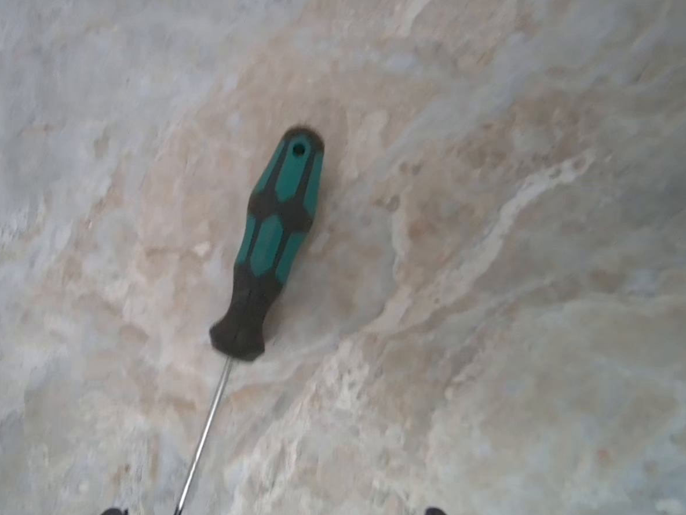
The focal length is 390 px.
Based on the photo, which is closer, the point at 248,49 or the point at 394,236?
the point at 394,236

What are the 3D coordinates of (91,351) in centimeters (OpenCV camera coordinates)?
(-12.5, 4.3, 17.0)

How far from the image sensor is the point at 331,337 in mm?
159

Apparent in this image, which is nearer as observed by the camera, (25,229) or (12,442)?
(12,442)

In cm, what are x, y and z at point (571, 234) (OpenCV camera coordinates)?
(7.7, -0.6, 15.7)

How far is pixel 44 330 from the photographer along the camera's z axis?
0.175 metres

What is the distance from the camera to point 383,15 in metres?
0.182

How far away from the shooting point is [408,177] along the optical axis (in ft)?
0.551

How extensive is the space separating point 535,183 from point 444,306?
2.03 inches

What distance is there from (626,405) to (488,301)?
0.051 m

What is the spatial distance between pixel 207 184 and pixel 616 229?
0.158m

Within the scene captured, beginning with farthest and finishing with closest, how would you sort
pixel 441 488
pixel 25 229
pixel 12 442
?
pixel 25 229 > pixel 12 442 > pixel 441 488

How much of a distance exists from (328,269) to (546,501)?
107 mm

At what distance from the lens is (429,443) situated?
0.148 metres

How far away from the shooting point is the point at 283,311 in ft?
0.537

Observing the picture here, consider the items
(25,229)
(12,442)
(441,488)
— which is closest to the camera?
(441,488)

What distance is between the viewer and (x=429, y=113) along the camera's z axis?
0.172 metres

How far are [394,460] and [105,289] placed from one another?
0.152 meters

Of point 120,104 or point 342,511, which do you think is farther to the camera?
point 120,104

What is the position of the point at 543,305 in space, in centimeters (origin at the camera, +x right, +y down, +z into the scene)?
(6.8, 1.7, 15.3)

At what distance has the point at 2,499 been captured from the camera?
16.1cm

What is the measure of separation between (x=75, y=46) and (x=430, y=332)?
0.230 m

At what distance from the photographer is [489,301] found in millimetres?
155
